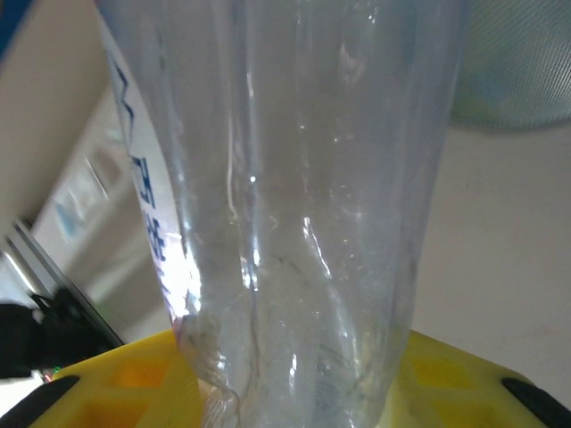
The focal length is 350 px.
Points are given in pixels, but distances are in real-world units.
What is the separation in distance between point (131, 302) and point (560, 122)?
0.50m

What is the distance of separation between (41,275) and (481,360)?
0.67m

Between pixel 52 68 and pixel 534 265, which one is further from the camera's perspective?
pixel 52 68

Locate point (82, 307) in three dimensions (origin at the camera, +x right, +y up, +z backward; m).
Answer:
(-0.289, -0.134, -0.500)

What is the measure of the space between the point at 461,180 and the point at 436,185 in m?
0.02

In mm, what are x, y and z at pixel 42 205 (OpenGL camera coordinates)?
(-466, 16, -670)

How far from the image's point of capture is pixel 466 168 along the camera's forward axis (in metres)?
0.31

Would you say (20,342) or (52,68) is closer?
(20,342)

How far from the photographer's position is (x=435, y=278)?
0.30 metres

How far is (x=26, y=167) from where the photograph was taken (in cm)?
62.0

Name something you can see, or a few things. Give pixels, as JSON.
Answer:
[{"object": "bottle", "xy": [294, 196]}]

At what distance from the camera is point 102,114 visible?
1.969 feet

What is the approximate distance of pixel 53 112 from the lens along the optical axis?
2.022 ft

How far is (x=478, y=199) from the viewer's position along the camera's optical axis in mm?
301

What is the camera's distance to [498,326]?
27.2cm

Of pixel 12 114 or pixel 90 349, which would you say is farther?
pixel 12 114

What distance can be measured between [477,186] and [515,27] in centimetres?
14.1

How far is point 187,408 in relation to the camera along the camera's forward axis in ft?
0.21
